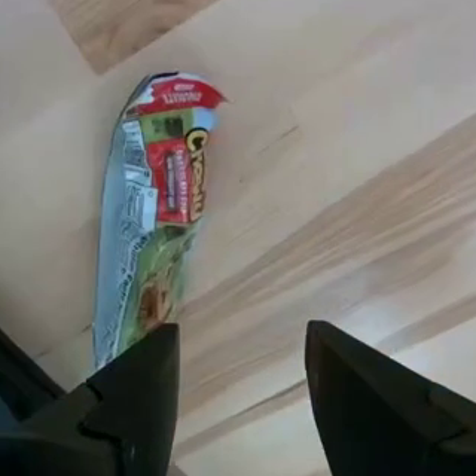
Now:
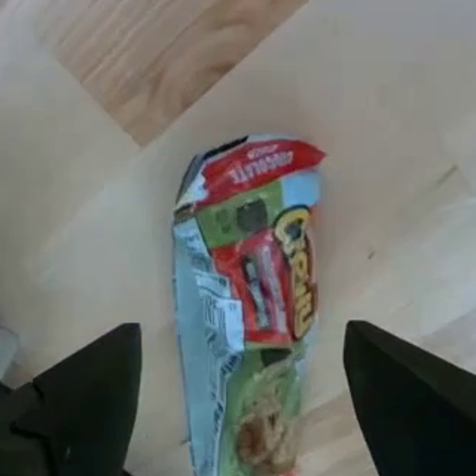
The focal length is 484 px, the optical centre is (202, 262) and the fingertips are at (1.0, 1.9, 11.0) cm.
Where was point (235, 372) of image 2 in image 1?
[145, 247]
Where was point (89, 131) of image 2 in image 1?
[57, 56]
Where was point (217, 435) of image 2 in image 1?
[125, 298]
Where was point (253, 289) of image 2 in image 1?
[169, 177]
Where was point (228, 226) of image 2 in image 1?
[159, 129]
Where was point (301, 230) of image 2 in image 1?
[201, 145]
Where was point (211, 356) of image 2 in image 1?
[125, 241]
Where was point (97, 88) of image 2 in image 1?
[72, 26]
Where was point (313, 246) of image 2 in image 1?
[206, 161]
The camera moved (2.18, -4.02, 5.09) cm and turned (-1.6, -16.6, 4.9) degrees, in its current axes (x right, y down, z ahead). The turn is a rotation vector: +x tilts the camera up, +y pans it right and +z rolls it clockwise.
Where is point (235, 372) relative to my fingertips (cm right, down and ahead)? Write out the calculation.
Match in image 1: (145, 247)
Lens distortion: small
Without the rotation = (145, 247) rotated by (1.6, 16.6, -4.9) degrees = (284, 232)
Shift in y = 232 − 372 = -140 px
Pixels from centre = 232 − 262 = -30 px
Depth = (focal length × move down − pixels from centre × move ahead) ÷ shift = (484 × (-4.02) − (-30) × 5.09) ÷ (-140) = (-1945.68 − (-152.7)) ÷ (-140) = -1792.98 ÷ (-140) = 12.8 cm
Right of the camera = (x − centre x) × depth ÷ focal length = (235 − 202) × 12.8 ÷ 484 = 0.9 cm
Down from the camera = (y − centre y) × depth ÷ focal length = (372 − 262) × 12.8 ÷ 484 = 2.9 cm
Offset = (right, down, depth) − fingertips = (0.9, 2.9, 12.8) − (1.0, 1.9, 11.0) = (-0.1, 1.0, 1.8) cm
Between the fingers? maybe
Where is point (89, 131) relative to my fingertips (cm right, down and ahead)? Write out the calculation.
Match in image 1: (57, 56)
Lens distortion: small
Without the rotation = (57, 56) rotated by (1.6, 16.6, -4.9) degrees = (184, 57)
Shift in x = 184 − 89 = 95 px
Pixels from centre = 184 − 202 = -18 px
Depth = (focal length × move right − pixels from centre × move ahead) ÷ shift = (484 × 2.18 − (-18) × 5.09) ÷ 95 = (1055.12 − (-91.62)) ÷ 95 = 1146.74 ÷ 95 = 12.1 cm
Right of the camera = (x − centre x) × depth ÷ focal length = (89 − 202) × 12.1 ÷ 484 = -2.8 cm
Down from the camera = (y − centre y) × depth ÷ focal length = (131 − 262) × 12.1 ÷ 484 = -3.3 cm
Offset = (right, down, depth) − fingertips = (-2.8, -3.3, 12.1) − (1.0, 1.9, 11.0) = (-3.8, -5.2, 1.1) cm
Between the fingers? no
